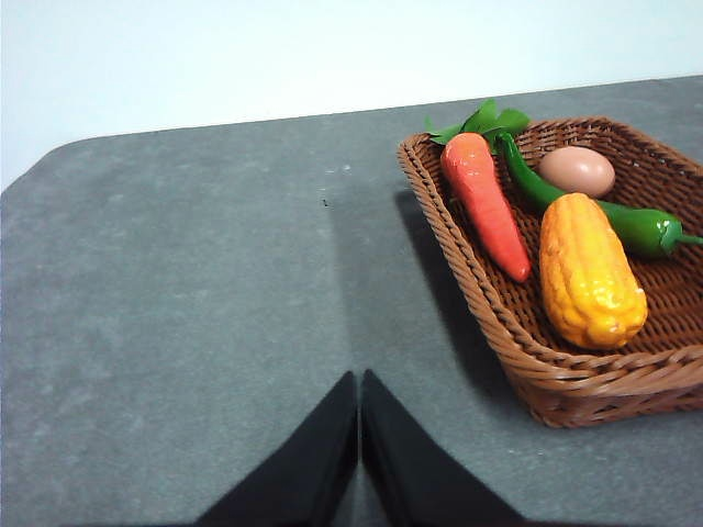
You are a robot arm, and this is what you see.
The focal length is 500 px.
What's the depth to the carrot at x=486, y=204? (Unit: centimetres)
36.0
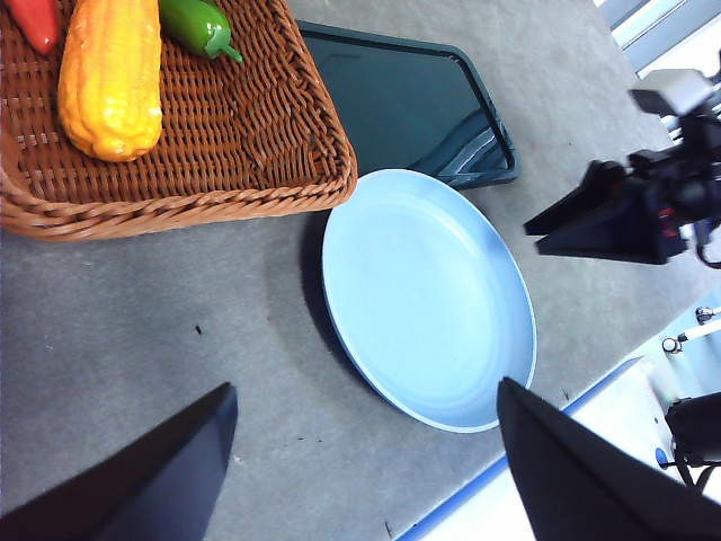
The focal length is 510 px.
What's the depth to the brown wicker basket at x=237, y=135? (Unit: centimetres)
34.3
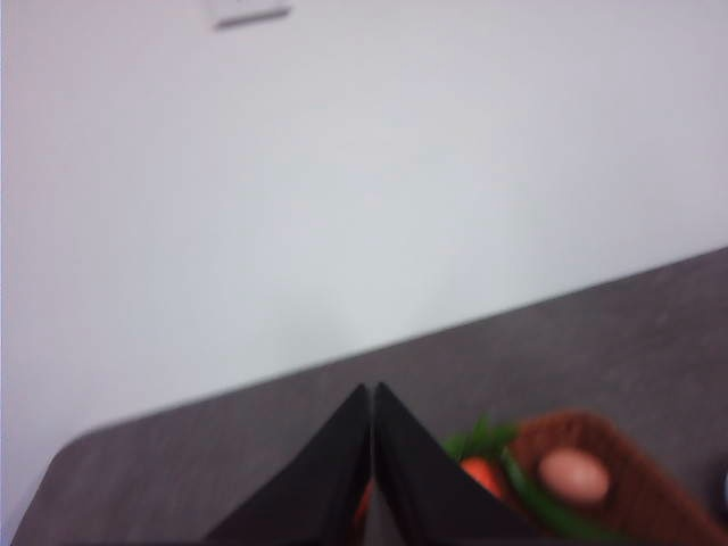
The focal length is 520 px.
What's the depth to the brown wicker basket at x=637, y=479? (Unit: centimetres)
43.8
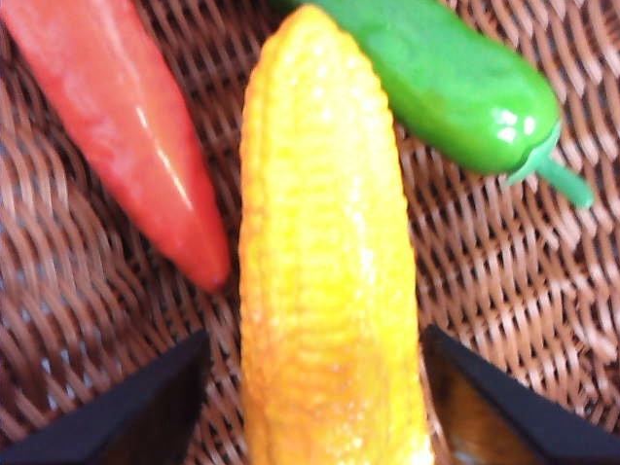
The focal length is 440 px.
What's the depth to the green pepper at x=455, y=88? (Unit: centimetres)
11.9
